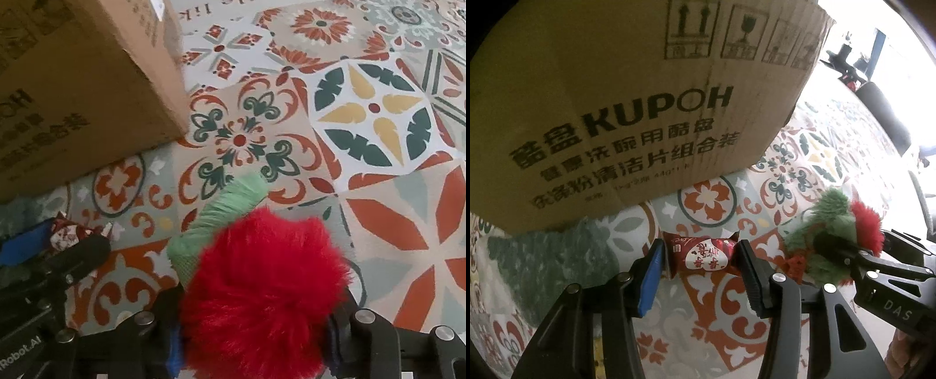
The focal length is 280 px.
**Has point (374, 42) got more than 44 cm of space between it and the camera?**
No

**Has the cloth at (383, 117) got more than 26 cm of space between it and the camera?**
No

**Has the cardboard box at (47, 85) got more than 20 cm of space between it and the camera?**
No

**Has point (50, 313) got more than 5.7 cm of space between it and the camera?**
Yes

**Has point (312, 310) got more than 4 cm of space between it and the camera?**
Yes

